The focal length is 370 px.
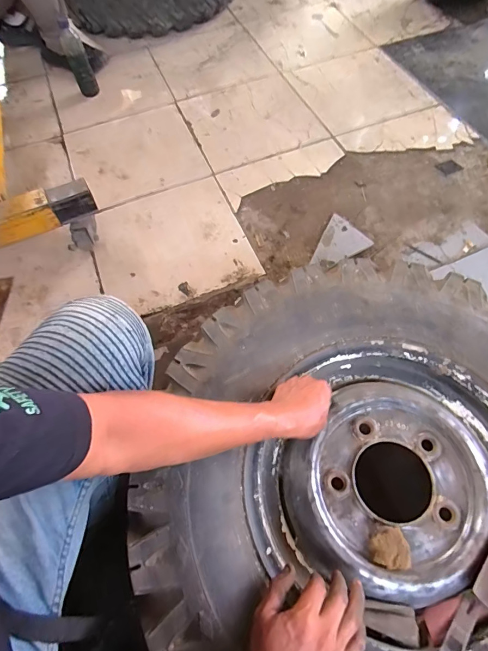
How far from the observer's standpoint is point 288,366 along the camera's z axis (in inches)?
24.38

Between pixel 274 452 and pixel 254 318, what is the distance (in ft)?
0.74

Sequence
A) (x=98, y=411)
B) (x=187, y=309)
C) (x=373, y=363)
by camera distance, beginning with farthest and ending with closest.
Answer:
(x=187, y=309) → (x=373, y=363) → (x=98, y=411)

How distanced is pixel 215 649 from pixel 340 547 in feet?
0.64

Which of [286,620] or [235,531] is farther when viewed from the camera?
[235,531]

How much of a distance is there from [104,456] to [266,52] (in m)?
1.63

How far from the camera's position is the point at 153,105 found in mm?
1361

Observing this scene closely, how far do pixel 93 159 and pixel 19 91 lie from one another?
1.727 ft

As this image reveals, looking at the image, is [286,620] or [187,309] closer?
[286,620]

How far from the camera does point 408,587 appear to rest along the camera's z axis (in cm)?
49.1

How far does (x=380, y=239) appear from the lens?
991mm

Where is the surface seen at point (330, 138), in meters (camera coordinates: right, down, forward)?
(0.270, -0.579, 1.157)

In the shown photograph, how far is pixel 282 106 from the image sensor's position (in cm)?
128.9

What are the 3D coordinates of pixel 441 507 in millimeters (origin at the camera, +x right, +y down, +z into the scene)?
(287, 264, 541)

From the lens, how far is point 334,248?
97.2 centimetres

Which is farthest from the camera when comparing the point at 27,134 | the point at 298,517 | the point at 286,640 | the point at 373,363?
the point at 27,134

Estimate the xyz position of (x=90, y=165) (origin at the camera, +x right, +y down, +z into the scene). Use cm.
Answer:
(-49.0, -50.9, 118.7)

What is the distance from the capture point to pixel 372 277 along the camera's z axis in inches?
26.70

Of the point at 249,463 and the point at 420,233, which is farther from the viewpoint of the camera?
the point at 420,233

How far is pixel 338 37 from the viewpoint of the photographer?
1.49m

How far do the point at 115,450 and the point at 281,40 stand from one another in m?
1.66

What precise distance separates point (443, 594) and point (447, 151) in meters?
1.14

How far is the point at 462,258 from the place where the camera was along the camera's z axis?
0.95 m
